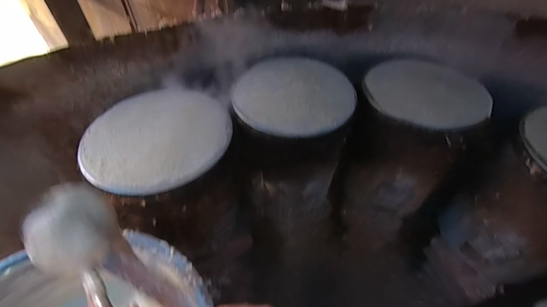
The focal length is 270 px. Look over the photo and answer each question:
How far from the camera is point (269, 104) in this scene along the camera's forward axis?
0.790 meters

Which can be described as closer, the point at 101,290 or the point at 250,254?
the point at 101,290

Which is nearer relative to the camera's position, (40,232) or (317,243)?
(40,232)

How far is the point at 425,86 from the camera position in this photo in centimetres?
82.3

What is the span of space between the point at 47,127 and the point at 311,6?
3.140ft

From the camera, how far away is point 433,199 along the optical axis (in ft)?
3.561

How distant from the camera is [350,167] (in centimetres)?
104.0

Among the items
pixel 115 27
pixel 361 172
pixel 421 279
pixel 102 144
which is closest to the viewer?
pixel 102 144

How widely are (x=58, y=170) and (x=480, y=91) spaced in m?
1.394

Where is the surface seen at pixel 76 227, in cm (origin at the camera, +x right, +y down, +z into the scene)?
(-25.9, 9.8, 35.5)

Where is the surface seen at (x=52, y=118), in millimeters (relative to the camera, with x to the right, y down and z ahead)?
(-682, -109, 833)

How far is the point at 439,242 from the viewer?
1070mm

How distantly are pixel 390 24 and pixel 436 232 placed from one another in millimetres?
865

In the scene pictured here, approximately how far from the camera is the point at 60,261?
35.0 centimetres

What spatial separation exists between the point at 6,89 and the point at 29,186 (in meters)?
0.351

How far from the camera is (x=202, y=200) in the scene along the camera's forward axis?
700 mm

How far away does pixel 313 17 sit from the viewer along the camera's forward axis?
3.272 feet

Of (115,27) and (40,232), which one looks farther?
(115,27)

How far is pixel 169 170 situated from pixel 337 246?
104.9 cm

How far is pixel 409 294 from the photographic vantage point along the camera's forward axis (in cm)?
124.5

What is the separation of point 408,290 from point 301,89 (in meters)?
1.072

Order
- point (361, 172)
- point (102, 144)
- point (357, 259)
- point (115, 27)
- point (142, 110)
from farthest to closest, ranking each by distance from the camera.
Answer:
point (115, 27)
point (357, 259)
point (361, 172)
point (142, 110)
point (102, 144)

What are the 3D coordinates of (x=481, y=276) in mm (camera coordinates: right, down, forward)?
(721, 429, 938)
